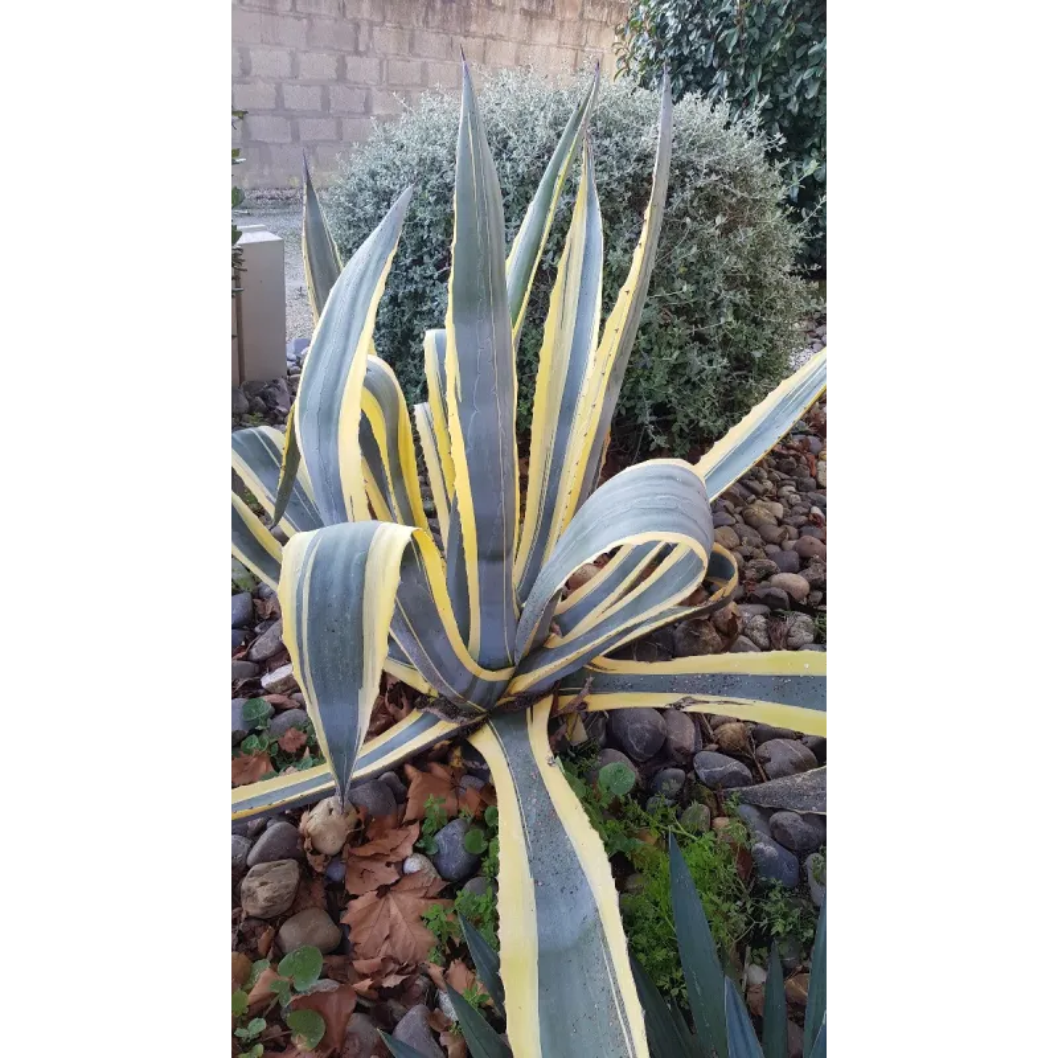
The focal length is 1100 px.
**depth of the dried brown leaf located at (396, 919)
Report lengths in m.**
1.64 m

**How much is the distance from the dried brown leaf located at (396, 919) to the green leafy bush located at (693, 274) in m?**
1.73 m

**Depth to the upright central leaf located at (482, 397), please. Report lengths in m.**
1.52 m

